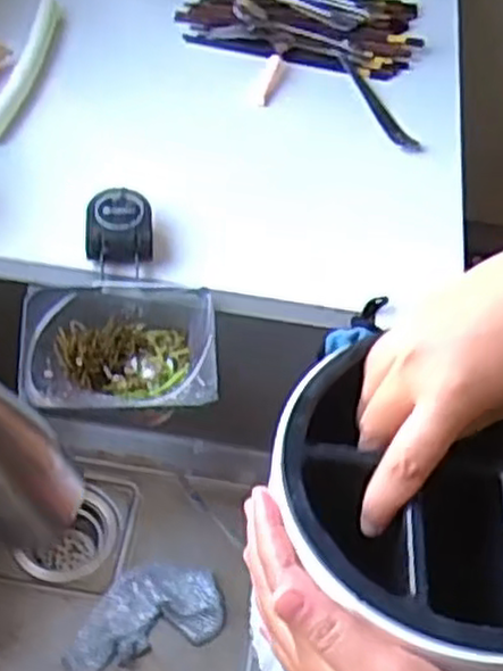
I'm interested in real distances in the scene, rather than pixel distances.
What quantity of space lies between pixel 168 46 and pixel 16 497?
0.869 m

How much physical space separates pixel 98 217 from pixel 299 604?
1.699 ft

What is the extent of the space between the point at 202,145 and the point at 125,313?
422mm

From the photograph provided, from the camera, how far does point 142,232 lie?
2.442 ft

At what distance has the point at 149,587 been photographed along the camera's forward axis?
0.740 meters

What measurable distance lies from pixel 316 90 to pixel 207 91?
0.486 feet

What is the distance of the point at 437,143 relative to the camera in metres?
0.900

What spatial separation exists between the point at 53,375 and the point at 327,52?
57.2 centimetres

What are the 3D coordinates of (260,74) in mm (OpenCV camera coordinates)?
(9, -310, 1012)

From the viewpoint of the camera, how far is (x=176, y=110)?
1093mm

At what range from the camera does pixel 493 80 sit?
69.67 inches

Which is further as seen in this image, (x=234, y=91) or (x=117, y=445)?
(x=234, y=91)

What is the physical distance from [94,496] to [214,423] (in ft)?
0.489

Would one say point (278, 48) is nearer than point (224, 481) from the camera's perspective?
No

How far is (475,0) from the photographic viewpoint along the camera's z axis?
1.598 meters

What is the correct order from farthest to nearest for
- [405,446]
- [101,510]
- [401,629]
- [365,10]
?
[365,10], [101,510], [405,446], [401,629]

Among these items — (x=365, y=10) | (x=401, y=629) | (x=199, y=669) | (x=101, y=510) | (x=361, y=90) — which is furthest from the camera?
(x=365, y=10)

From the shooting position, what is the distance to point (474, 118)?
6.075ft

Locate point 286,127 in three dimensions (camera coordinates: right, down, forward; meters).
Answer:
(0.041, -0.250, 1.023)

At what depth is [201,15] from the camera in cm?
107.5

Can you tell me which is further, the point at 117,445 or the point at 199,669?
the point at 117,445

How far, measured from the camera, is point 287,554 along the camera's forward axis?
346mm

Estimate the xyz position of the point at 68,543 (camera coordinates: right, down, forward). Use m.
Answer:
(-0.202, 0.229, 0.854)
